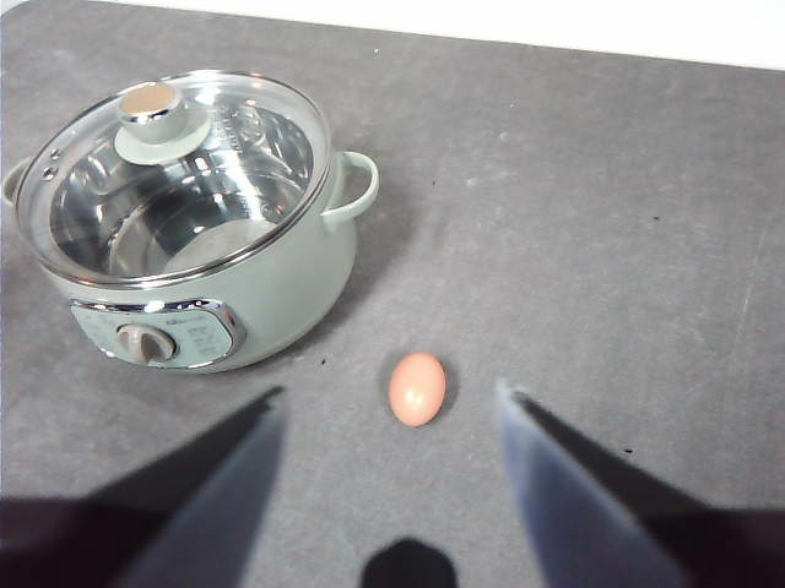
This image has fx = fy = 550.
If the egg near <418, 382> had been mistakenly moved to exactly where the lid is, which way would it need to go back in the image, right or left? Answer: right
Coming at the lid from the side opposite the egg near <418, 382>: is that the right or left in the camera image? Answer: left
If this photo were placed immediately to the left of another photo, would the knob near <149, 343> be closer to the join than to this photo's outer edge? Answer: no
